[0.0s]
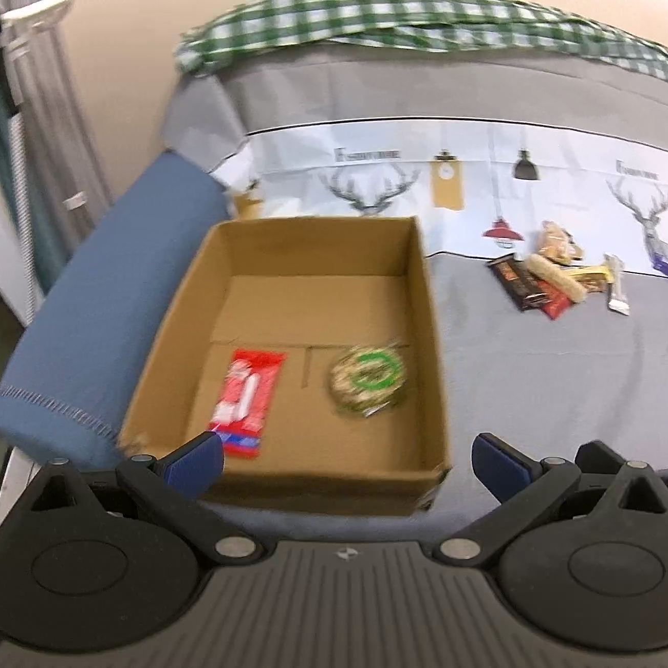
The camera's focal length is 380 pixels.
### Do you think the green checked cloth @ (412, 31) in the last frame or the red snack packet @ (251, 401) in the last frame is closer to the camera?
Pretty sure it's the red snack packet.

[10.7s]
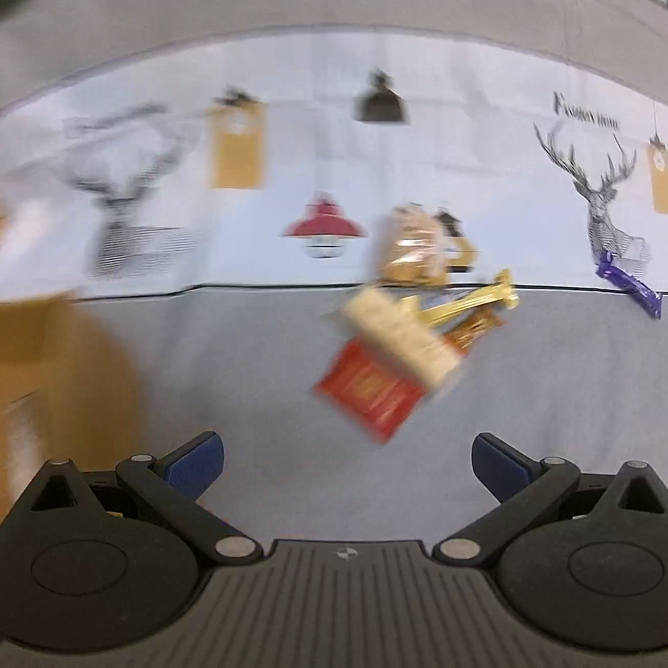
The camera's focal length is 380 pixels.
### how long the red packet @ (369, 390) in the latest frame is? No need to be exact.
81 millimetres, roughly.

